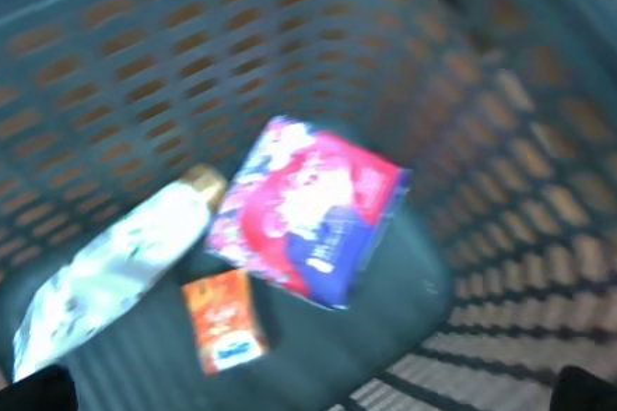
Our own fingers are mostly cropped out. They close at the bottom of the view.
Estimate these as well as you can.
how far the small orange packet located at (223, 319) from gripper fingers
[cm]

27.4

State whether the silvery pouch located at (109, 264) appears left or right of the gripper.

left

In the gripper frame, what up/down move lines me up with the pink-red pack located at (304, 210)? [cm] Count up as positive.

-6.8

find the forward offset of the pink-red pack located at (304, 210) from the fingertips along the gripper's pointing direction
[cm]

25.4

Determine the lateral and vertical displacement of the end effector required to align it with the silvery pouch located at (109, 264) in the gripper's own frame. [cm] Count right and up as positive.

(-14.8, -10.2)

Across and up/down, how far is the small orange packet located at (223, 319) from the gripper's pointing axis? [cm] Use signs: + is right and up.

(-6.4, -14.8)

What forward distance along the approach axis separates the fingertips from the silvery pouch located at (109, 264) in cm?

22.7

